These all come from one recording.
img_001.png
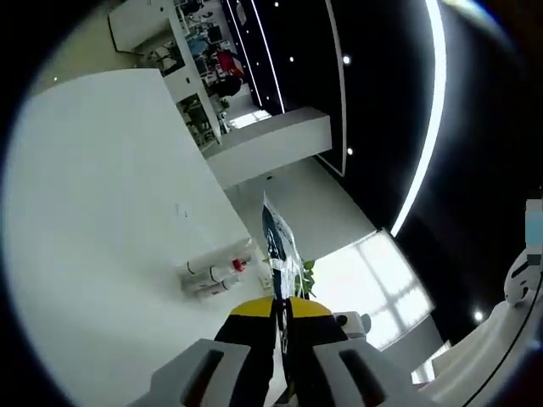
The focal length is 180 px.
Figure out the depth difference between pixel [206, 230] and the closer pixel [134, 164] 32 cm.
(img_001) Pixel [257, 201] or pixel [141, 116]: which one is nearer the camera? Pixel [141, 116].
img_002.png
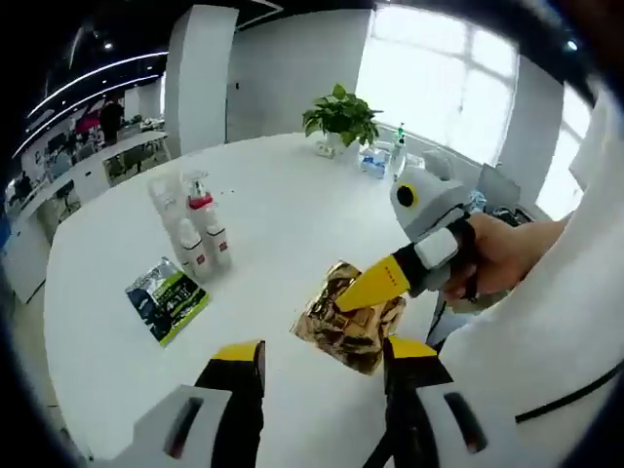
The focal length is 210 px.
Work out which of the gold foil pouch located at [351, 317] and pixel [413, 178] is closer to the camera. The gold foil pouch located at [351, 317].
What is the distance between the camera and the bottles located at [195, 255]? 26 cm.
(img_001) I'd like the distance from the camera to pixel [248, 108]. 519 cm.
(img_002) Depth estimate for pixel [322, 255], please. 40 cm.
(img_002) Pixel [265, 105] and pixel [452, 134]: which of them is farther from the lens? Pixel [265, 105].
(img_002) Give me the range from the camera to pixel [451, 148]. 167 cm.
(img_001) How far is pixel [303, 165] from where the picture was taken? 387 cm.
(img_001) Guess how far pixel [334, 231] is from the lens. 286 cm.
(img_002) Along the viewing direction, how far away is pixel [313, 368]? 24 cm.
